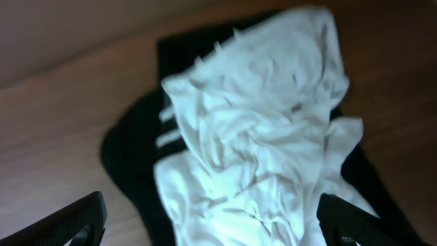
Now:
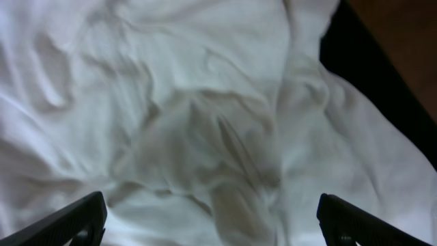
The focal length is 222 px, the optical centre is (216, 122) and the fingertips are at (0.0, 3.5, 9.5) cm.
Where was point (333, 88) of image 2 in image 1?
[346, 190]
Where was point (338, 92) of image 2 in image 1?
[349, 193]
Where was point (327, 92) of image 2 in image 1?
[342, 192]
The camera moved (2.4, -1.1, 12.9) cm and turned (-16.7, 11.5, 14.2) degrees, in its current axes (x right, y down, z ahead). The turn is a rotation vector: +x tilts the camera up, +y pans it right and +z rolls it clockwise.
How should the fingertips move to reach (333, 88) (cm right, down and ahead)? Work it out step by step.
In image 1: (346, 190)
Lens distortion: small
Corrected for the turn = (346, 190) rotated by (16.7, -11.5, -14.2) degrees = (293, 96)
Parallax in x = 293 - 333 = -40 px
Pixels from centre = 293 - 216 = 77 px
Depth = (focal length × move right - pixels from centre × move ahead) / parallax = (222 × 2.4 - 77 × 12.9) / (-40) = (532.8 - 993.3) / (-40) = -460.5 / (-40) = 11.5 cm
Right of the camera = (x - centre x) × depth / focal length = (333 - 216) × 11.5 / 222 = 6.1 cm
Down from the camera = (y - centre y) × depth / focal length = (88 - 122) × 11.5 / 222 = -1.8 cm
From the fingertips = (right, down, depth) - fingertips = (6.1, -1.8, 11.5) - (0.0, 3.5, 9.5) = (6.1, -5.3, 2.0) cm
Between the fingers? no
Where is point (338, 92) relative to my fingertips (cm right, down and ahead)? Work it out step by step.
In image 1: (349, 193)
Lens distortion: small
Corrected for the turn = (349, 193) rotated by (16.7, -11.5, -14.2) degrees = (296, 98)
Parallax in x = 296 - 338 = -42 px
Pixels from centre = 296 - 216 = 80 px
Depth = (focal length × move right - pixels from centre × move ahead) / parallax = (222 × 2.4 - 80 × 12.9) / (-42) = (532.8 - 1032) / (-42) = -499.2 / (-42) = 11.9 cm
Right of the camera = (x - centre x) × depth / focal length = (338 - 216) × 11.9 / 222 = 6.5 cm
Down from the camera = (y - centre y) × depth / focal length = (92 - 122) × 11.9 / 222 = -1.6 cm
From the fingertips = (right, down, depth) - fingertips = (6.5, -1.6, 11.9) - (0.0, 3.5, 9.5) = (6.5, -5.1, 2.4) cm
Between the fingers? no
